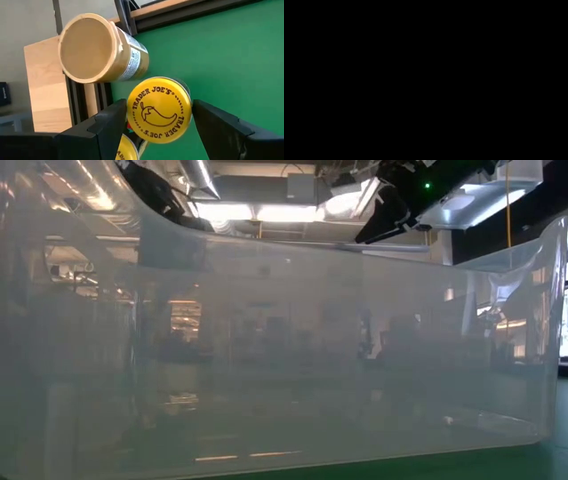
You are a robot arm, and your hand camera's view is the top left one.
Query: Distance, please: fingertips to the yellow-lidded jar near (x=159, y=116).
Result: 12 millimeters
